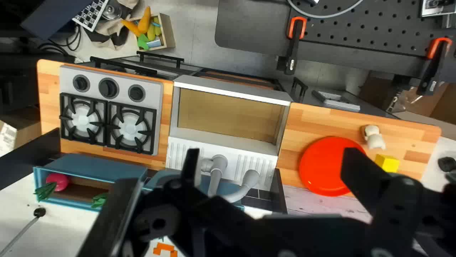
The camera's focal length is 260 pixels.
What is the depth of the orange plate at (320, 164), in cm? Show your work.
Actual span: about 18.0 cm
Edge pixels: (317, 193), (340, 137)
Apparent span = sqrt((340 - 317)^2 + (193 - 137)^2) = 61 px
Distance = focal length * actual span / apparent span = 260 * 18.0 / 61 = 76.7 cm
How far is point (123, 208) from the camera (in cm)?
9.7
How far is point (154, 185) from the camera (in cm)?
73.2
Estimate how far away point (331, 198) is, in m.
0.769
